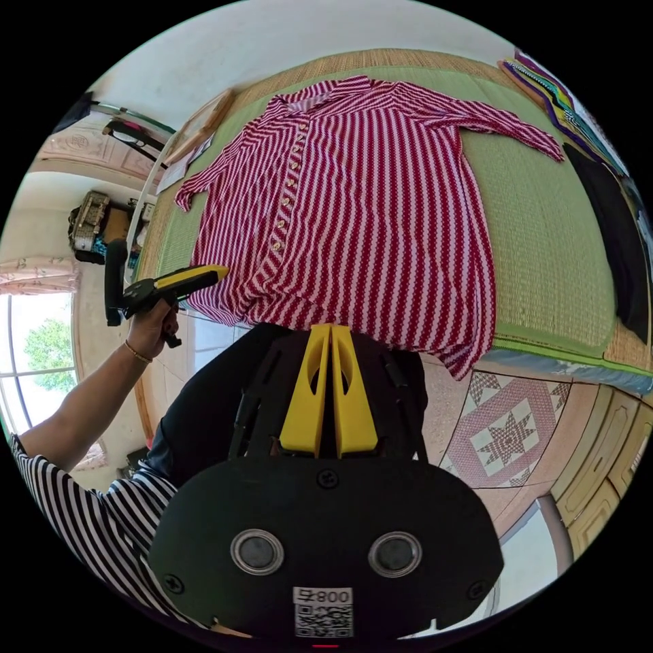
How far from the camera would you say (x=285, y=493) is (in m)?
0.04

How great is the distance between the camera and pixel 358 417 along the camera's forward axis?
0.223 feet

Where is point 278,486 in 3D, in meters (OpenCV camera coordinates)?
(-0.014, 0.043, 0.041)

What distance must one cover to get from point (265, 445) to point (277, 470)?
14 millimetres

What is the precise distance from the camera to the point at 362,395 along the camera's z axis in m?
0.08

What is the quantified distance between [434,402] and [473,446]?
24.2cm

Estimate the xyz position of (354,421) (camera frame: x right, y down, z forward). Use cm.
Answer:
(0.9, 3.3, 6.7)

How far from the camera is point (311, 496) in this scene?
4.0cm

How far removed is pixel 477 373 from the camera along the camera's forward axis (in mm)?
476

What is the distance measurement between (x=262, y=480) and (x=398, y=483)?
3.9cm

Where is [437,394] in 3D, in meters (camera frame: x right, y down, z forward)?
(0.341, 0.197, 0.529)

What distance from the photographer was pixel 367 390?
77 millimetres

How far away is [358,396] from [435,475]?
0.04 metres

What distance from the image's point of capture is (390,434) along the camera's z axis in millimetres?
62

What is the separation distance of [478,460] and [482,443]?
7.5 centimetres

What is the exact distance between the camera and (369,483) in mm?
43

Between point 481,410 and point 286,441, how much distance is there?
68.8 cm

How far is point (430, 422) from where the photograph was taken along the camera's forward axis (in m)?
0.54
